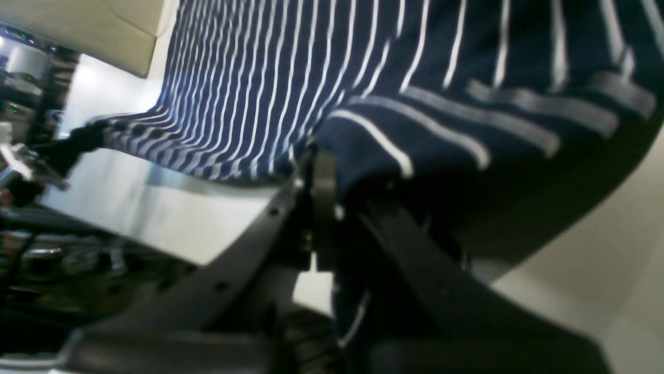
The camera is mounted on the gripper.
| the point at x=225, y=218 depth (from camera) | 34.6 cm |
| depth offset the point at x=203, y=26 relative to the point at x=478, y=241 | 32.1 cm |
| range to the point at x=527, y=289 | 15.8 cm |
